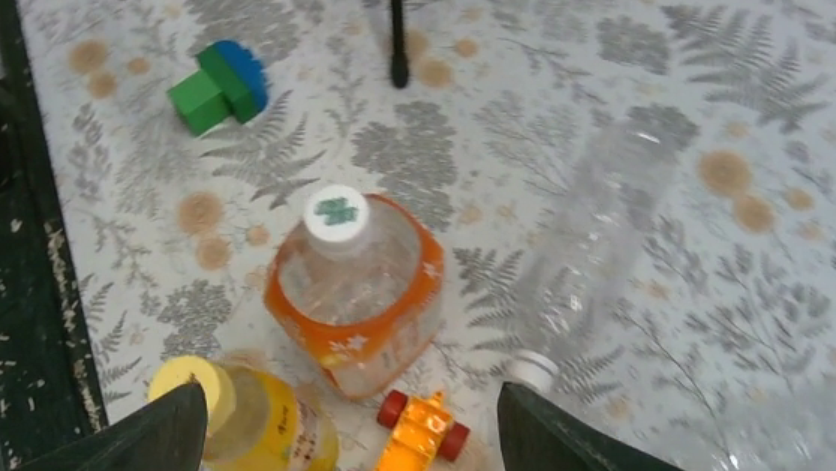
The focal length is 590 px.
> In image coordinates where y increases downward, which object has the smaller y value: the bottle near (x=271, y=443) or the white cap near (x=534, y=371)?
the white cap
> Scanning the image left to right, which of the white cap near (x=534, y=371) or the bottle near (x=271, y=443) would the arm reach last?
the white cap
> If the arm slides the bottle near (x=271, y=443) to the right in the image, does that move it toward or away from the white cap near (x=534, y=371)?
toward
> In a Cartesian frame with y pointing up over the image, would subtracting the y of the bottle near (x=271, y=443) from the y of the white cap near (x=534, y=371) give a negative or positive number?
positive
